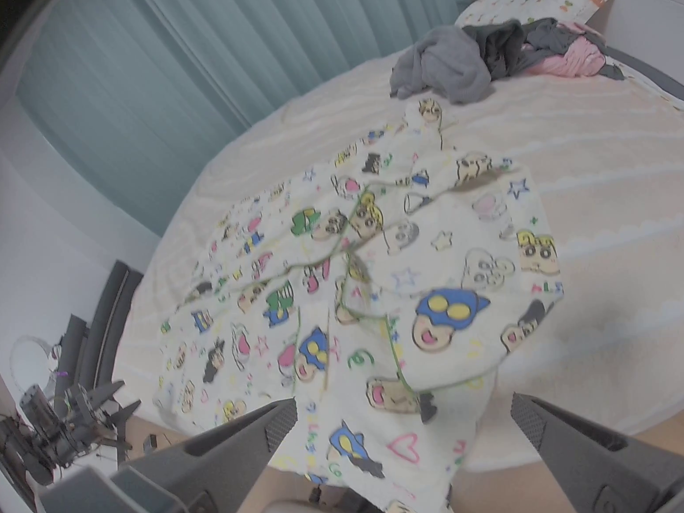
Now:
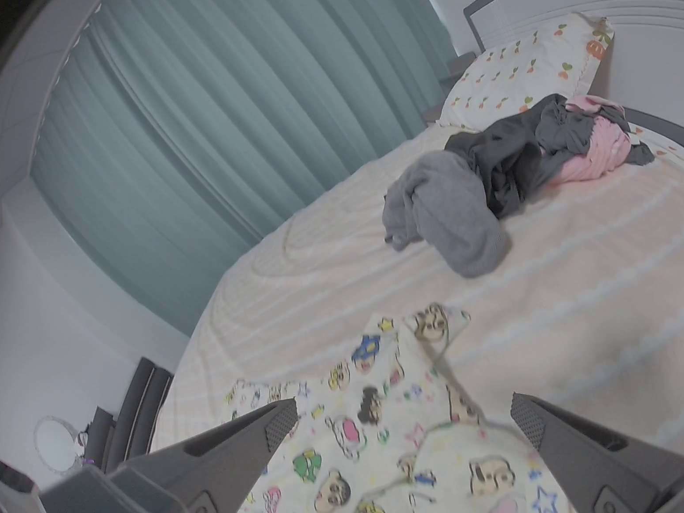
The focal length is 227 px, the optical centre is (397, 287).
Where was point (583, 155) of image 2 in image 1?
[562, 55]
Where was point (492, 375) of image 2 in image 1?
[473, 139]
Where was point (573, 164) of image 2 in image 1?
[552, 60]
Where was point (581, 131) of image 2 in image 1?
[563, 39]
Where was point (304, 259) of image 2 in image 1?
[307, 118]
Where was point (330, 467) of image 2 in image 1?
[329, 212]
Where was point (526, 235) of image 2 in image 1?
[507, 88]
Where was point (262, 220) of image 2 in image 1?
[254, 110]
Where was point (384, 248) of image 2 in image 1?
[389, 100]
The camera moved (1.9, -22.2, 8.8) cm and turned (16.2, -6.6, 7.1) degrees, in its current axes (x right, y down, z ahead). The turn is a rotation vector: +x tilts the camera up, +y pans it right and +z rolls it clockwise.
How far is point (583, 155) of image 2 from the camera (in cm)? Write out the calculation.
Match in image 1: (562, 55)
Lens distortion: too large to triangulate
Estimated depth ≈ 27.7 cm
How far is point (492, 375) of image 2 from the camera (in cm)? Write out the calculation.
Match in image 1: (473, 139)
Lens distortion: too large to triangulate
Estimated depth ≈ 21.2 cm
